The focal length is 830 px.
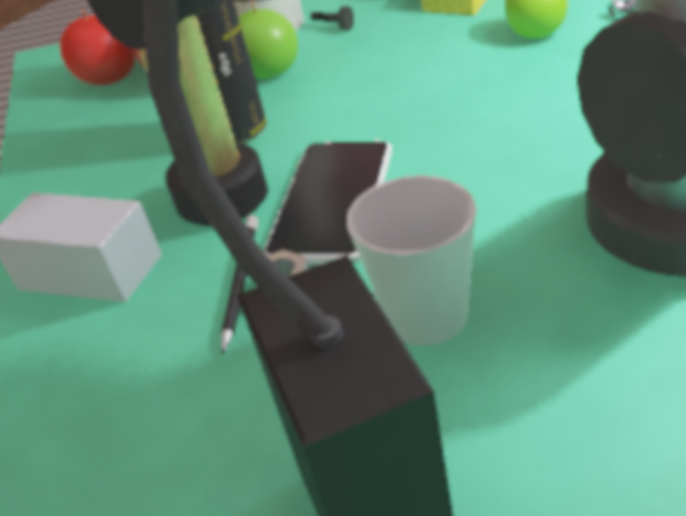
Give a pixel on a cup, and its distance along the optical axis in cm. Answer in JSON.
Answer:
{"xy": [418, 277], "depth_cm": 45.8}

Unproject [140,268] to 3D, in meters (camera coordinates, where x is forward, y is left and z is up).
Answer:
(0.598, 0.137, -0.008)

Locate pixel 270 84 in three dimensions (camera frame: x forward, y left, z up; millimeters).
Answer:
(801, 66, 162)

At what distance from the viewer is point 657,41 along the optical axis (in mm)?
431

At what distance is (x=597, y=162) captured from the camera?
561mm

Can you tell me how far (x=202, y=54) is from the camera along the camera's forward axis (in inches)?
22.85

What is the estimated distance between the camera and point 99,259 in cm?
56.4

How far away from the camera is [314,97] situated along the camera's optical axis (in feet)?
2.520

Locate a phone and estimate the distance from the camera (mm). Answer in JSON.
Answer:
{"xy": [326, 198], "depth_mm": 628}

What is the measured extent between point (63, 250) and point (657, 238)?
380 millimetres

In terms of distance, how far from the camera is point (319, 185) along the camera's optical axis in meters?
0.643

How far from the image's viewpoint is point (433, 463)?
32.6 centimetres

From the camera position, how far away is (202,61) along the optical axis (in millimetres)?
581
